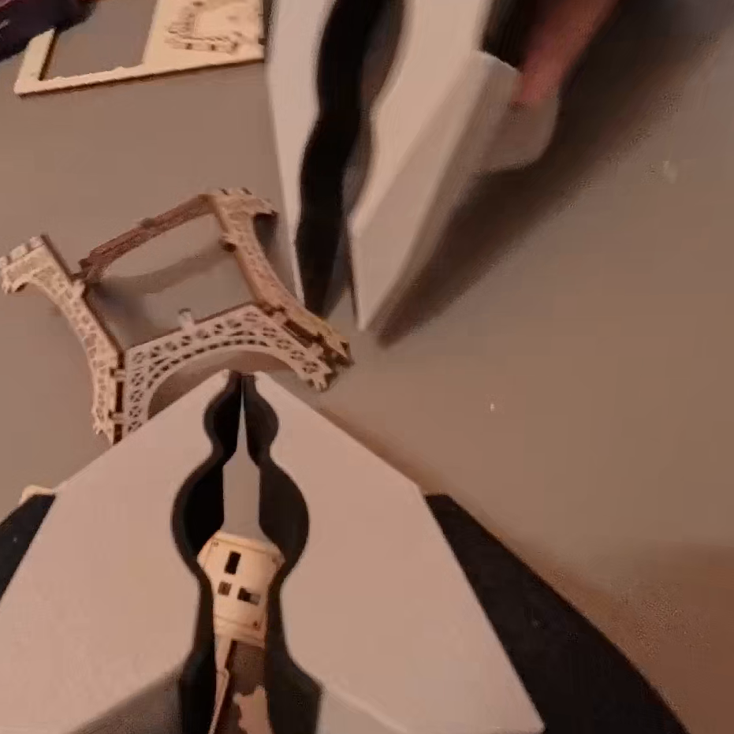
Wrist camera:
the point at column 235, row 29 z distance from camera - 25.0 cm
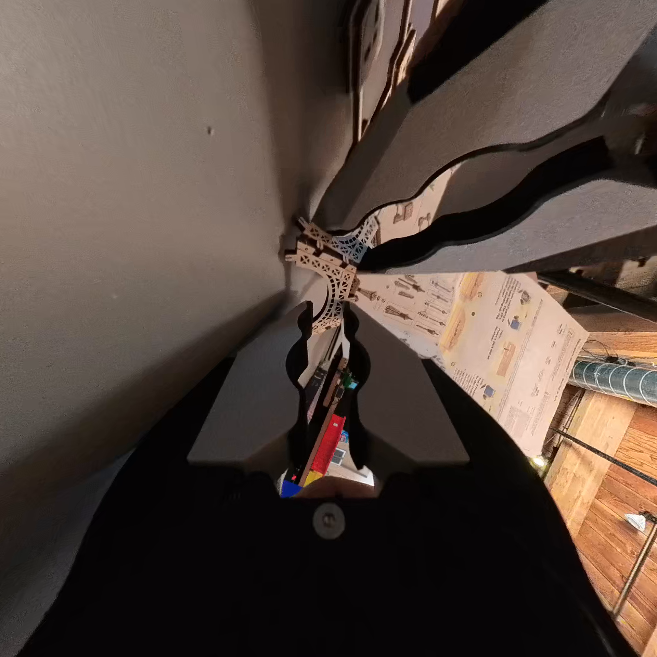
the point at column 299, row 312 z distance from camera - 11.9 cm
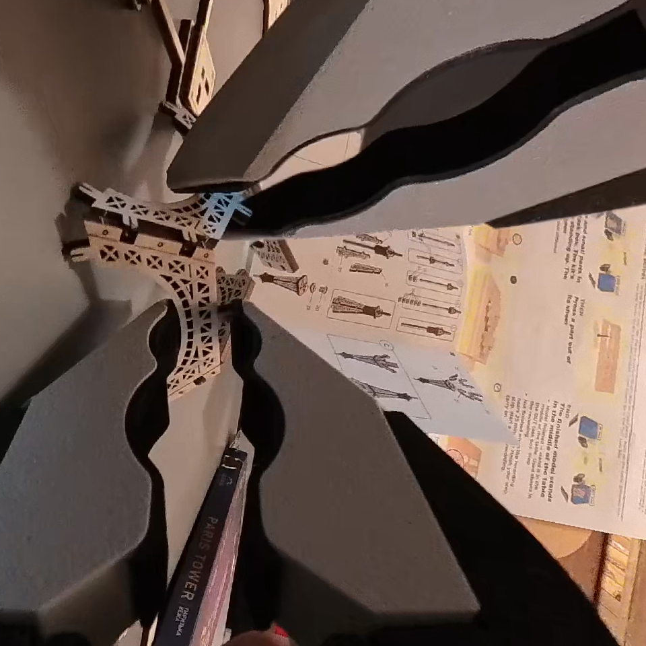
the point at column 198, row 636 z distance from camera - 24.2 cm
